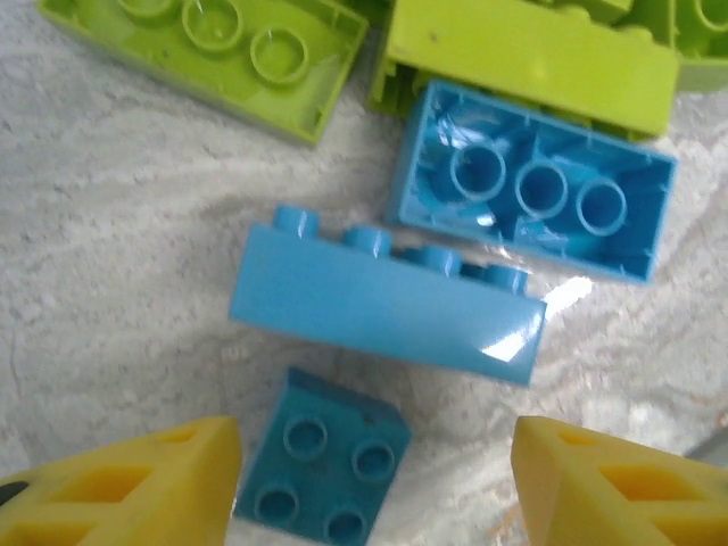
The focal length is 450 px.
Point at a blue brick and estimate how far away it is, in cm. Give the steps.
Position in the image: (320, 477)
Edge pixels: (264, 439), (386, 492)
Apparent size = √((386 - 264)² + (492 - 439)²) = 133 px
Actual size ≈ 3.0 cm
Distance = focal length · actual size / apparent size = 450 · 3.0 / 133 = 10.2 cm
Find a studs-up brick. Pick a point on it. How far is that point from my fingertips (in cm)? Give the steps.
Where the fingertips would meet: pixel (375, 441), depth ≈ 9.3 cm
Studs-up brick: pixel (421, 306), depth ≈ 9.0 cm
Ahead = object depth - fingertip depth = 9.0 - 9.3 = -0.3 cm
Right of the fingertips ≈ 0.9 cm
Down from the fingertips ≈ -2.8 cm
Straight-line distance = √(ahead² + right² + down²) = √((-0.3)² + 0.9² + (-2.8)²) = 3.0 cm
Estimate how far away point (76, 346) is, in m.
0.109
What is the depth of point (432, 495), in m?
0.125
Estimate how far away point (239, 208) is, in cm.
11.3
